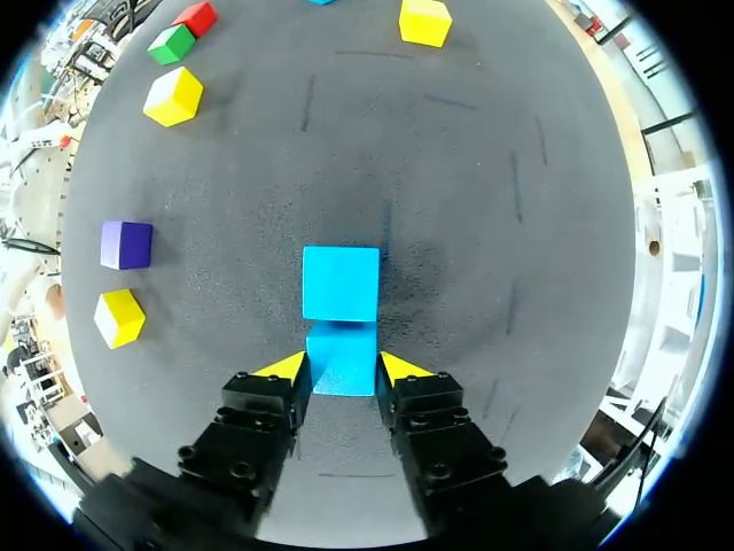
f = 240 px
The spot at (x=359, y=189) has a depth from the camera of 11.9 cm.
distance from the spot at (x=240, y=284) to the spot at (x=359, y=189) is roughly 8.2 cm
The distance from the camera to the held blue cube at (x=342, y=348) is 9.0 cm.
